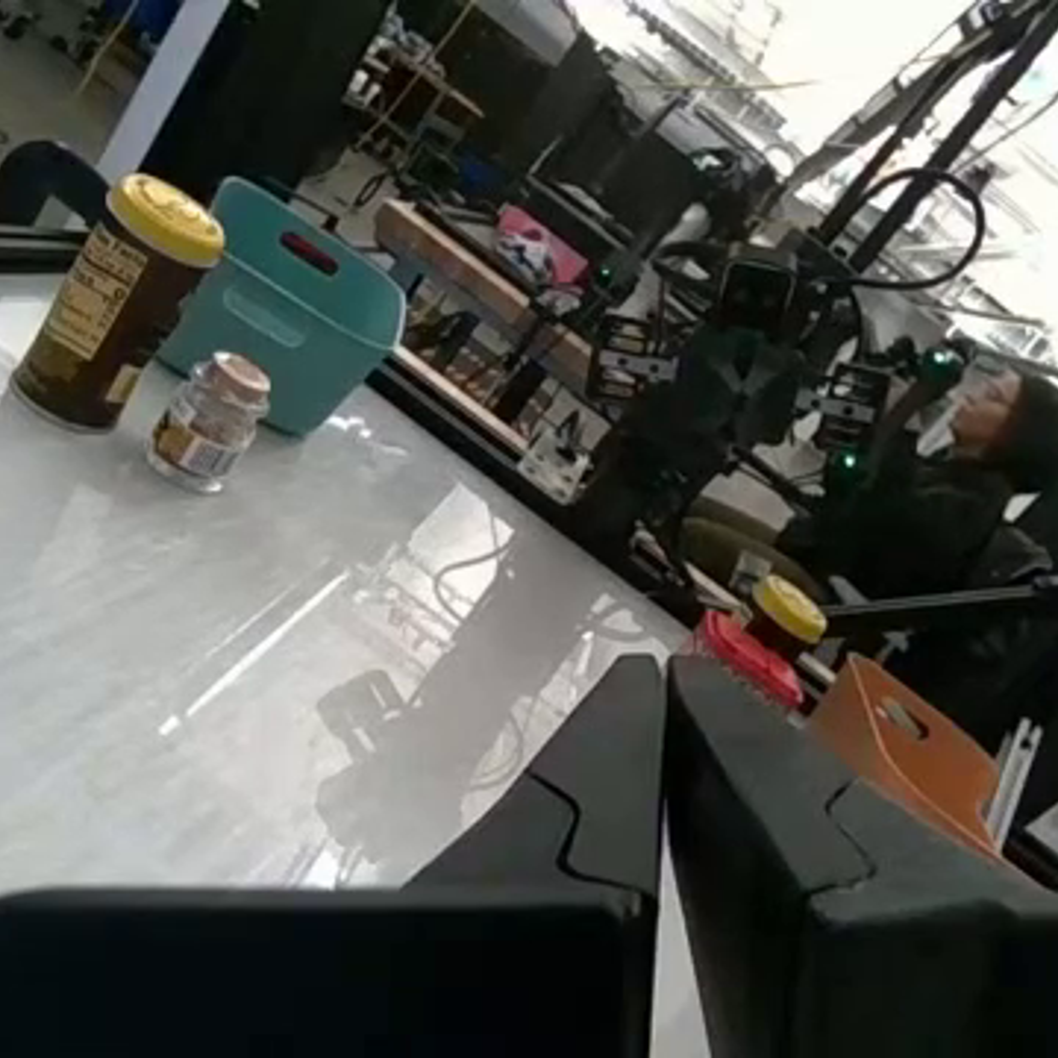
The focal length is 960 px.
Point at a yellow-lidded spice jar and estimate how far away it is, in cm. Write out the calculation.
Position in the image: (154, 245)
Opposite edges: (60, 421), (181, 193)
Span in pixels = √((181 - 60)² + (421 - 193)²) = 258 px
Actual span ≈ 11.7 cm
Depth = focal length · actual span / span in pixels = 960 · 11.7 / 258 = 43.5 cm
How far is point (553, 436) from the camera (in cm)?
89.9
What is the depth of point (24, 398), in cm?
42.9
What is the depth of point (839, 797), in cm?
7.1
